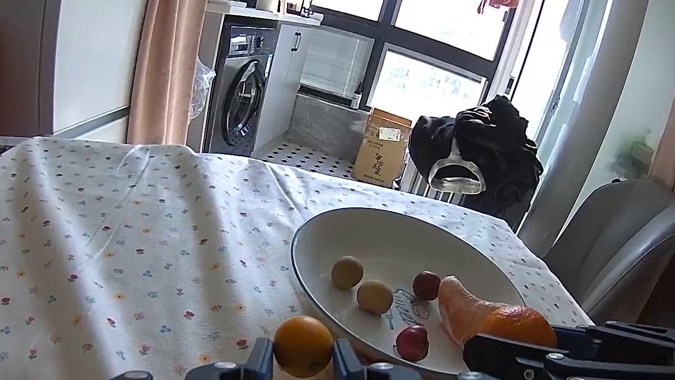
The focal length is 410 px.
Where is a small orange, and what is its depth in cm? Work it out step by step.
Position in the image: (302, 341)
Edge pixels: (281, 367), (324, 325)
Size in the image = sqrt((324 - 281)**2 + (367 - 325)**2) = 60 px
Actual size ~ 2.3 cm
Distance from the camera = focal length * actual size / size in the image = 410 * 2.3 / 60 = 15.7 cm
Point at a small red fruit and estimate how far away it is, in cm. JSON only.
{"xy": [411, 344], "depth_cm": 26.5}
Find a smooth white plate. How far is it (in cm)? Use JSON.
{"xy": [393, 245], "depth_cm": 38.0}
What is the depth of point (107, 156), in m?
0.44
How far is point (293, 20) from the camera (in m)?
1.96
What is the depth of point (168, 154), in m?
0.48
